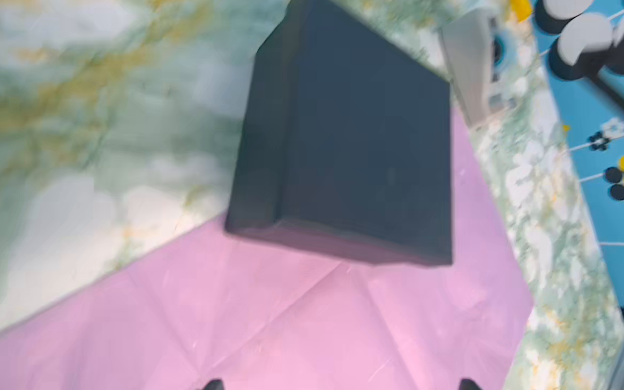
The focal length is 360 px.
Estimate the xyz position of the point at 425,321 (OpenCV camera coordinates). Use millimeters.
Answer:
(104, 106, 319)

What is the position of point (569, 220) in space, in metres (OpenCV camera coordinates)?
(0.404, 0.038, 0.541)

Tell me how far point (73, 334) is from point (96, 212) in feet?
0.183

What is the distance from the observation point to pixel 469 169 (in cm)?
40.7

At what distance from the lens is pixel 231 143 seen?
0.803 ft

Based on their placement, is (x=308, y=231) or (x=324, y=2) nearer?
(x=308, y=231)

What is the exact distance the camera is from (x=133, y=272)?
19.8cm

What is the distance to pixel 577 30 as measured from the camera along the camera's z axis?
589 mm

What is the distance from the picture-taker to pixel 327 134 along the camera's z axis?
0.643 feet

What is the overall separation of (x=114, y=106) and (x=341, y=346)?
20.7 centimetres

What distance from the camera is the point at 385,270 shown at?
0.992 feet

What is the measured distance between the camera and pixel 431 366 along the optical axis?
1.026 feet

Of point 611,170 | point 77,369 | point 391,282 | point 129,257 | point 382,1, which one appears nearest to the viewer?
point 77,369

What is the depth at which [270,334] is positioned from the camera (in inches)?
9.20

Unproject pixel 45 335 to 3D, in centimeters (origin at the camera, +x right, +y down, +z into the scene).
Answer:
(-12.2, 6.0, 17.4)

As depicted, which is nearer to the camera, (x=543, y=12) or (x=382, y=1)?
(x=382, y=1)

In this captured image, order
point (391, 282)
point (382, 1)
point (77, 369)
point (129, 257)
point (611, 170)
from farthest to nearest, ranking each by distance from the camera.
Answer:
point (611, 170) → point (382, 1) → point (391, 282) → point (129, 257) → point (77, 369)

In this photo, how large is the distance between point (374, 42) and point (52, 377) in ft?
0.789

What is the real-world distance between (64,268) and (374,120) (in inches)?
7.05

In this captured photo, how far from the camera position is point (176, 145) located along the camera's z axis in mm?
224

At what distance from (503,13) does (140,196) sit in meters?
0.582

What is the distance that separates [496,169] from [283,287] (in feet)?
1.088
